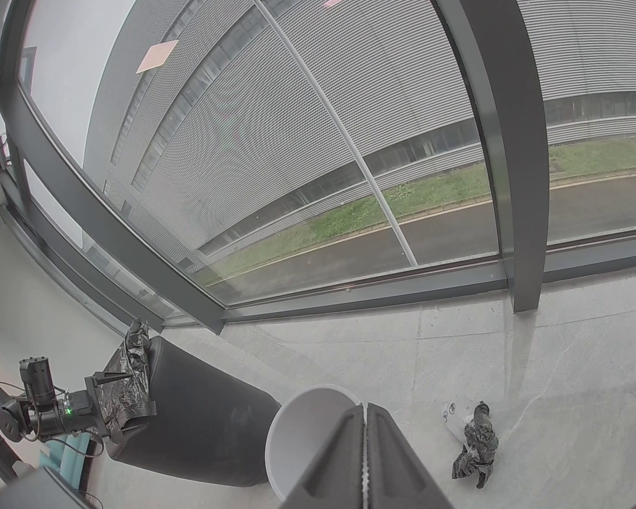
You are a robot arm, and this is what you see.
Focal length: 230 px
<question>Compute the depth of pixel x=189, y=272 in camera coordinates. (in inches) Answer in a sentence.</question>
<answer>Pixel x=189, y=272 has a depth from the camera of 47.4 in.</answer>
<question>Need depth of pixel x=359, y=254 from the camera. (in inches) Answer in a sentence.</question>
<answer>Measured from the camera, pixel x=359, y=254 is 28.3 in away.</answer>
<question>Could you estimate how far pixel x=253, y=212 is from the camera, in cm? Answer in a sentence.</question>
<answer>Measured from the camera, pixel x=253, y=212 is 74.3 cm away.</answer>
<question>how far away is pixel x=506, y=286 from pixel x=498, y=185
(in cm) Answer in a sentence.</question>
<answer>Measured point to point, pixel x=498, y=185 and pixel x=506, y=286 are 30.4 cm apart.</answer>
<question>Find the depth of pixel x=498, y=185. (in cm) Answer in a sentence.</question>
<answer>The z-distance from the camera to pixel x=498, y=185 is 35.1 cm.</answer>
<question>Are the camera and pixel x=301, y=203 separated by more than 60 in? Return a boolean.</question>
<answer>false</answer>
